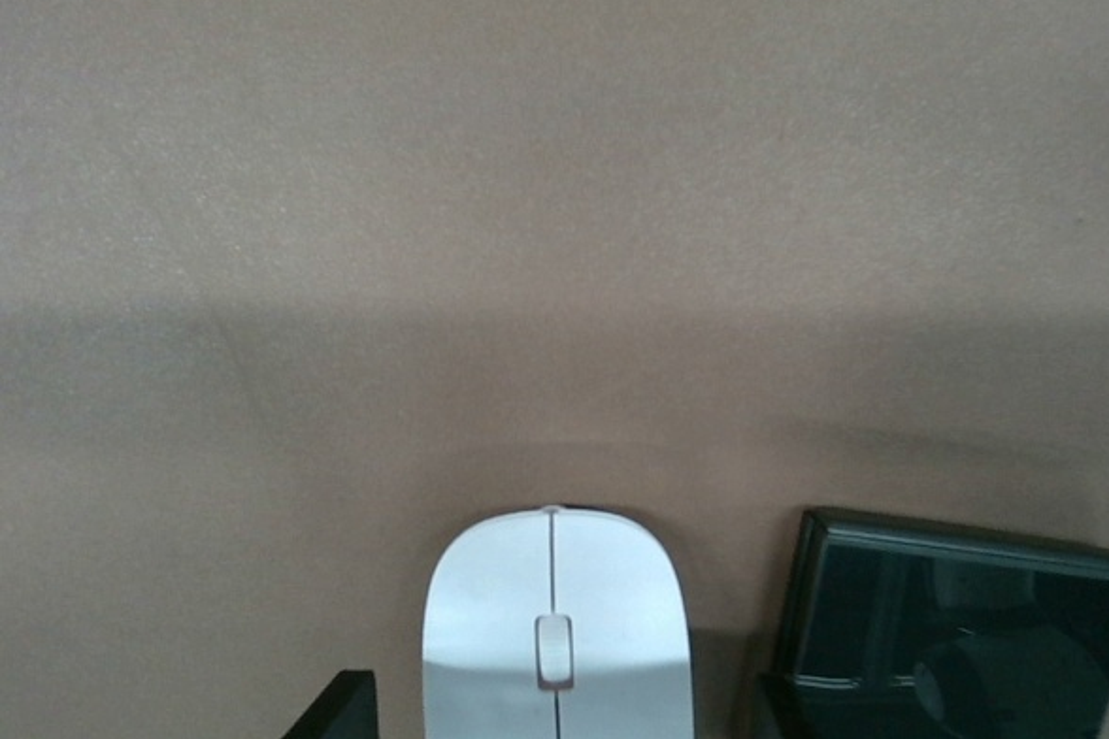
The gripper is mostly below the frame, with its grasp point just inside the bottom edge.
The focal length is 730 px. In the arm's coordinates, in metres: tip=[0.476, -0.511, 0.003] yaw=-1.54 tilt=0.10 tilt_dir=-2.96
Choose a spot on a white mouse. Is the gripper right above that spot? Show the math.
White mouse: at (551, 694)
Where the gripper would land: (563, 723)
Error right in the image ~ -0.001 m
Error up in the image ~ 0.017 m
Image right, in the arm's axes = (cos(yaw), sin(yaw)) = (cos(-1.54), sin(-1.54)) = (0.031, -1.000)
Image up, in the arm's axes = (-sin(yaw), cos(yaw)) = (1.000, 0.031)
Move = error right * image right + error up * image up = -0.001 * (0.031, -1.000) + 0.017 * (1.000, 0.031) = (0.017, 0.002) m
Goal = tip + move = (0.476, -0.511) + (0.017, 0.002) = (0.493, -0.509) m
Length of the move = sqrt(0.017**2 + 0.002**2) = 0.017 m
Lined up (within 0.02 m)? 0.017 < 0.02, so yes
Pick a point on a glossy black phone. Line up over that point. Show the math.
Glossy black phone: at (966, 651)
Where the gripper would land: (563, 723)
Error right in the image ~ 0.089 m
Error up in the image ~ 0.017 m
Image right, in the arm's axes = (cos(yaw), sin(yaw)) = (cos(-1.54), sin(-1.54)) = (0.031, -1.000)
Image up, in the arm's axes = (-sin(yaw), cos(yaw)) = (1.000, 0.031)
Move = error right * image right + error up * image up = 0.089 * (0.031, -1.000) + 0.017 * (1.000, 0.031) = (0.020, -0.088) m
Goal = tip + move = (0.476, -0.511) + (0.020, -0.088) = (0.496, -0.599) m
Length of the move = sqrt(0.020**2 + (-0.088)**2) = 0.090 m
Lined up before moving (within 0.02 m)? 0.090 >= 0.02, so no
